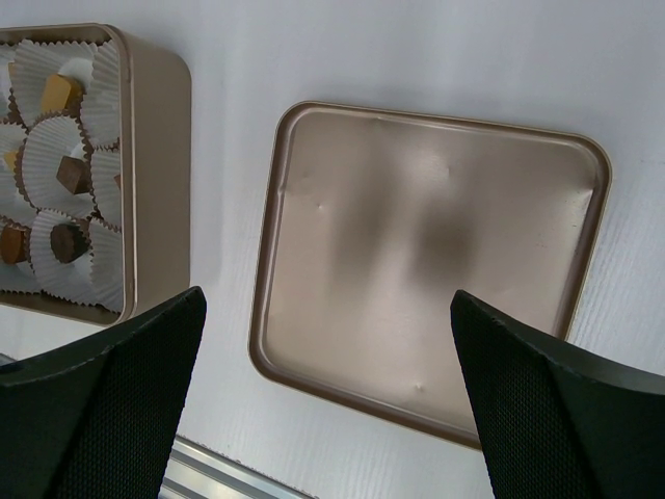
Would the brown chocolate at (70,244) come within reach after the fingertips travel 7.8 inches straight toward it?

no

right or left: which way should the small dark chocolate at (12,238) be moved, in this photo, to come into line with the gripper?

right

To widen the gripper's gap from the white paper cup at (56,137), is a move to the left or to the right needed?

right

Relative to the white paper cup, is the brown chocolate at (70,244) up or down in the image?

down

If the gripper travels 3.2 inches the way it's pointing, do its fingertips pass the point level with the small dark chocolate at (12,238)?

no

